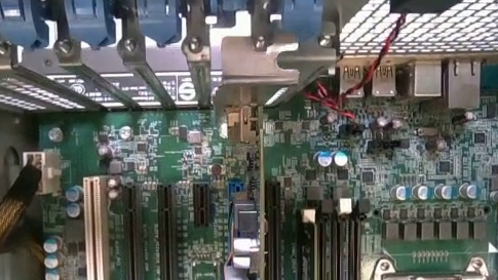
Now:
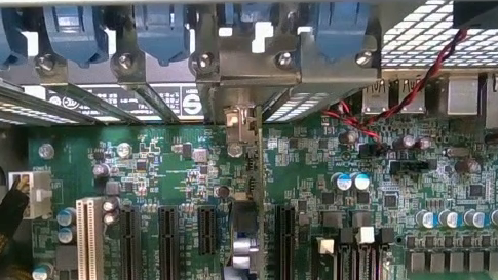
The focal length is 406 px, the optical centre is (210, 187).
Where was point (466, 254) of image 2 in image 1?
[436, 224]
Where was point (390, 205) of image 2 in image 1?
[368, 181]
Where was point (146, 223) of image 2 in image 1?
[146, 199]
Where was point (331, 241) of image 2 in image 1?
[312, 211]
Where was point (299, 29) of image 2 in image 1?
[271, 17]
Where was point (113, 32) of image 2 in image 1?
[119, 20]
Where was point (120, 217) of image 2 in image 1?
[123, 194]
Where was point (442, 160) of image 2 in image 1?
[413, 139]
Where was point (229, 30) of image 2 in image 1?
[214, 18]
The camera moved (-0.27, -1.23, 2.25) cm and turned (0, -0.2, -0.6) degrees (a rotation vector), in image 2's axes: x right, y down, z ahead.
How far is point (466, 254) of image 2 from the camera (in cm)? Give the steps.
Same point in image 1: (436, 224)
Lens distortion: small
With the camera's turn undone = (436, 224) rotated by (0, 0.2, 0.6) degrees = (437, 226)
Shift in x = 437 - 466 = -29 px
Pixels from centre = 437 - 210 = 227 px
Depth = (focal length * move right - pixels from centre * move ahead) / shift = (406 * (-0.27) - 227 * 2.25) / (-29) = (-109.62 - 510.75) / (-29) = -620.37 / (-29) = 21.4 cm
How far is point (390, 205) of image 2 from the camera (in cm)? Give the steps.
Same point in image 1: (368, 181)
Lens distortion: small
With the camera's turn undone = (368, 181) rotated by (0, 0.2, 0.6) degrees = (370, 183)
Shift in y = 183 - 205 = -22 px
Pixels from centre = 183 - 187 = -4 px
Depth = (focal length * move down - pixels from centre * move ahead) / shift = (406 * (-1.23) - (-4) * 2.25) / (-22) = (-499.38 - (-9)) / (-22) = -490.38 / (-22) = 22.3 cm
